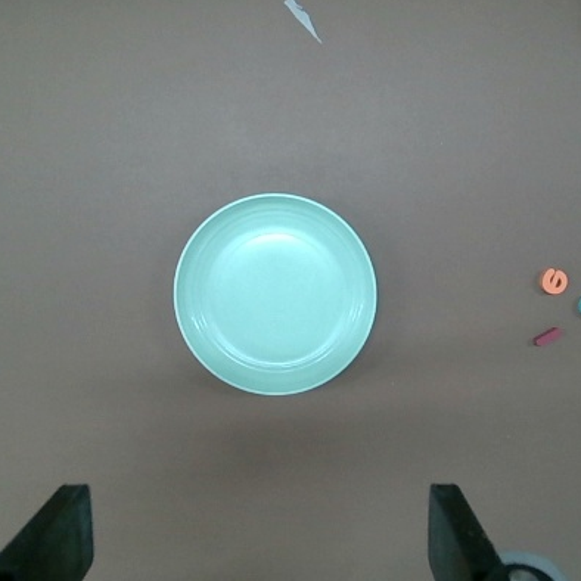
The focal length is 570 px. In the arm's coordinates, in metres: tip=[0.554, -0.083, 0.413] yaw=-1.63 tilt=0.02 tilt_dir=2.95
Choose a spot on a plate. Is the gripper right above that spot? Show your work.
Plate: pixel (275, 275)
Spot straight below the gripper: (289, 297)
Offset right in the image: about -0.014 m
Offset up in the image: about 0.023 m
Image right, in the arm's axes = (cos(yaw), sin(yaw)) = (cos(-1.63), sin(-1.63)) = (-0.059, -0.998)
Image up, in the arm's axes = (-sin(yaw), cos(yaw)) = (0.998, -0.059)
Move = offset right * image right + offset up * image up = -0.014 * (-0.059, -0.998) + 0.023 * (0.998, -0.059) = (0.024, 0.013) m
New position = tip + move = (0.554, -0.083) + (0.024, 0.013) = (0.578, -0.070) m
Length of the move = sqrt(0.024^2 + 0.013^2) = 0.027 m
Lined up (within 0.02 m)? 0.027 >= 0.02, so no
